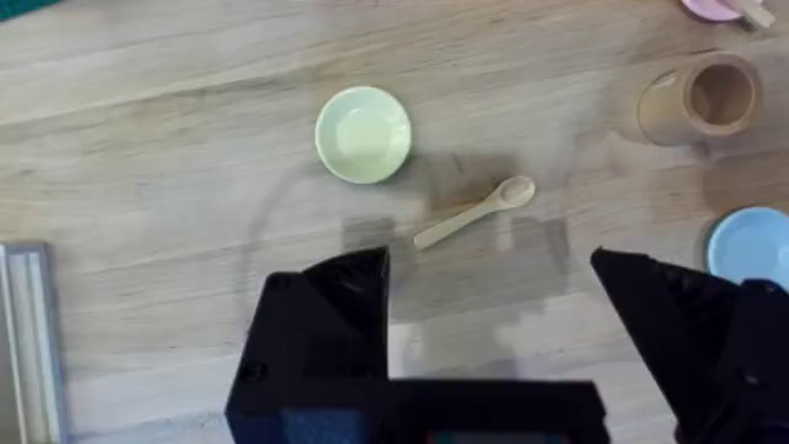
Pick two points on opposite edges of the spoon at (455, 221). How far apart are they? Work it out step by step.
Real size ≈ 11.4 cm
Endpoints: (413, 243), (534, 182)
Size in the image = √((534 - 413)² + (243 - 182)²) = 136 px
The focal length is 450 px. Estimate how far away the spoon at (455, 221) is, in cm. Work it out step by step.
Depth = focal length × real size / size in the image = 450 × 11.4 / 136 = 37.7 cm
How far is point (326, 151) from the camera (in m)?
0.375
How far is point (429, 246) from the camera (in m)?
0.386
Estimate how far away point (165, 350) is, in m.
0.396
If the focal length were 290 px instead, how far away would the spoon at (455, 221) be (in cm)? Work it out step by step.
Depth = focal length × real size / size in the image = 290 × 11.4 / 136 = 24.3 cm
